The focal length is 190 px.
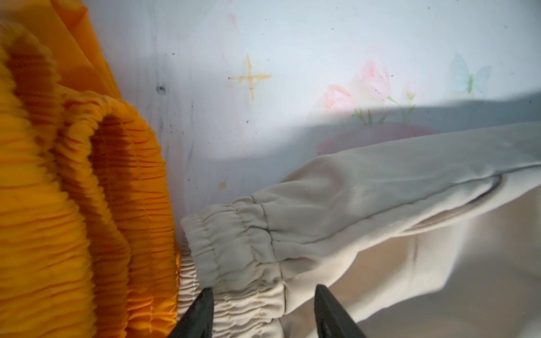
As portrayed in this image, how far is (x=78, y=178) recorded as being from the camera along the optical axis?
72 millimetres

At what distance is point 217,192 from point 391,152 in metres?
0.122

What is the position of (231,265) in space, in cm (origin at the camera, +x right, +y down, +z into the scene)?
(-1.6, 3.7, 9.2)

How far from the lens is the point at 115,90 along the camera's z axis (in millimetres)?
113

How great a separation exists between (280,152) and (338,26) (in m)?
0.104

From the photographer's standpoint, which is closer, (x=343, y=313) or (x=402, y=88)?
(x=343, y=313)

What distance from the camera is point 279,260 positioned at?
0.320 ft

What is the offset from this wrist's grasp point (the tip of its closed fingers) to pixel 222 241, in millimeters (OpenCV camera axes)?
(-20, -23, 0)

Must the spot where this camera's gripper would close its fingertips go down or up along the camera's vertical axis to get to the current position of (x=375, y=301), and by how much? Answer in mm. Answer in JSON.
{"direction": "down", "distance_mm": 23}

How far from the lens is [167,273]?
0.344ft

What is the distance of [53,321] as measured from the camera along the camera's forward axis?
69 mm

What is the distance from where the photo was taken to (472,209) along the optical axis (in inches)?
4.87

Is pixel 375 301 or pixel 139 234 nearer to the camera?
pixel 139 234

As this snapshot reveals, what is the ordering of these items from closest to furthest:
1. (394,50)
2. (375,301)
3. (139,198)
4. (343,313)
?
(343,313) < (139,198) < (375,301) < (394,50)

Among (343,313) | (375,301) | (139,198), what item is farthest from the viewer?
(375,301)

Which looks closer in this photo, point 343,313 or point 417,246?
point 343,313

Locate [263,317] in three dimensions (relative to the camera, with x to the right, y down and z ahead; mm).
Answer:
(0, 68, 103)

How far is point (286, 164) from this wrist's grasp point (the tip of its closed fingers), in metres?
0.078

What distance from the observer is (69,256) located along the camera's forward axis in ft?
0.232

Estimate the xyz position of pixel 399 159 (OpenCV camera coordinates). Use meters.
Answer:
(0.090, -0.014, 0.126)

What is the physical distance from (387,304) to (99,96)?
199 mm

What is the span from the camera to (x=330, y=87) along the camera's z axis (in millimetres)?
144

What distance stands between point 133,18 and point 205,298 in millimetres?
161

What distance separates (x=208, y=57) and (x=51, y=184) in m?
0.108

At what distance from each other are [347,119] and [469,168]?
8.1 centimetres

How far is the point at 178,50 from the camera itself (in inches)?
4.94

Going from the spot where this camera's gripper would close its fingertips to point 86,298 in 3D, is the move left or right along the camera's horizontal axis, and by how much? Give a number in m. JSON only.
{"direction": "left", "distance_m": 0.067}
